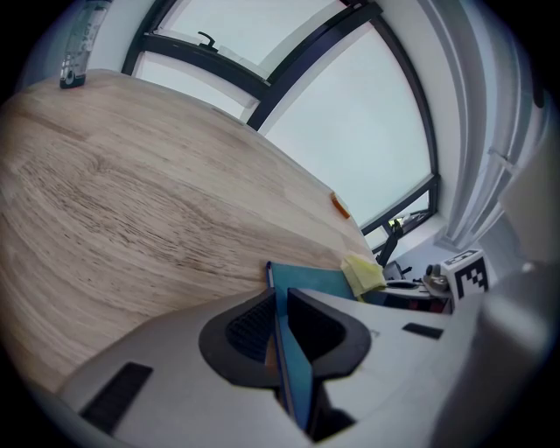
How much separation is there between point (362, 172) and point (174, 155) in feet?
4.101

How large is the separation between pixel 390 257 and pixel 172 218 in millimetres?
2617

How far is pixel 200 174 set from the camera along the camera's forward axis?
135mm

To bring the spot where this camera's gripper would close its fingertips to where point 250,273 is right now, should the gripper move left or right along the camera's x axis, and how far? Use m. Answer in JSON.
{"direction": "left", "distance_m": 0.032}

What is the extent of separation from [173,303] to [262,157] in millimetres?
305

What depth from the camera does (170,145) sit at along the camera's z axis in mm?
125

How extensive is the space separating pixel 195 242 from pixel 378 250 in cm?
227.9

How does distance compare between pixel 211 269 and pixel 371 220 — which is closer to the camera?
pixel 211 269

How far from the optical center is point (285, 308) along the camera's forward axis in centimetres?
11.2

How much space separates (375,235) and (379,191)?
2.371 feet

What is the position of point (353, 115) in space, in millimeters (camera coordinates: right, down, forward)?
(485, -712, 655)

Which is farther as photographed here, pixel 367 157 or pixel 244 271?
pixel 367 157

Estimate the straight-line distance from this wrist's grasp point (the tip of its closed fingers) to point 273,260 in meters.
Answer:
0.032

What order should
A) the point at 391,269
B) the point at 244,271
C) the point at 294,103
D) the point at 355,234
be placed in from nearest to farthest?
the point at 244,271 → the point at 355,234 → the point at 294,103 → the point at 391,269

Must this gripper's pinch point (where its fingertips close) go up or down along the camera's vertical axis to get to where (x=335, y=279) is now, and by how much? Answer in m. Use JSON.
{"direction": "down", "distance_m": 0.024}

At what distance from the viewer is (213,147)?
184 mm

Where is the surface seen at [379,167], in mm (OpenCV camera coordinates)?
(877, -497, 943)

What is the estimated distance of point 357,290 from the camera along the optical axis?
170mm

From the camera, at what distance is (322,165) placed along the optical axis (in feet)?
3.020

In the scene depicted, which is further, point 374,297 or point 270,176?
point 270,176

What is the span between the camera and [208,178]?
141 mm

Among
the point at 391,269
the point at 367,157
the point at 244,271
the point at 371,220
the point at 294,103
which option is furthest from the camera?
the point at 391,269

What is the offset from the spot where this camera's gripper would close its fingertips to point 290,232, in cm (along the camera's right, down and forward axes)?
(0.9, -4.2, 7.5)

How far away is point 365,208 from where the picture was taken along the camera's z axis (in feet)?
4.273

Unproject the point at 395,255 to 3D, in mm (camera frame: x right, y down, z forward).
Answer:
(1912, 522, 1717)

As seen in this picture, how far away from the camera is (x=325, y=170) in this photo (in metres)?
0.949

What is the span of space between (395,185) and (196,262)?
1677 millimetres
